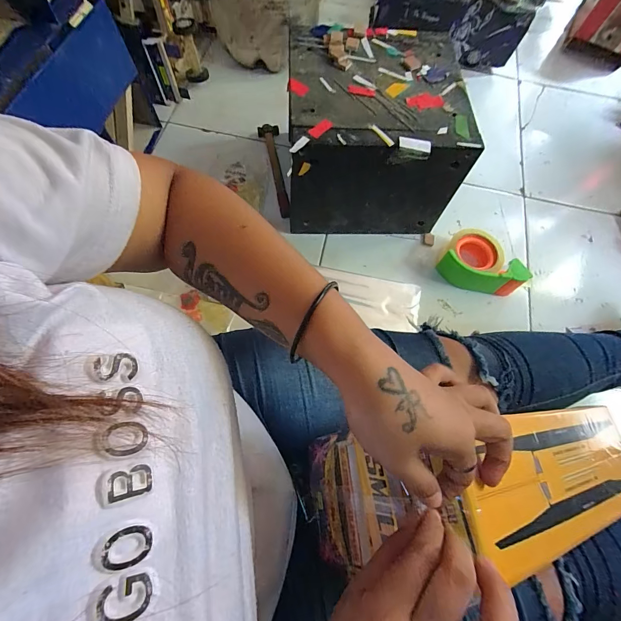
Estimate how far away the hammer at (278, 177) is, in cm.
70.9
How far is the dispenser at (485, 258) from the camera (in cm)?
61.9
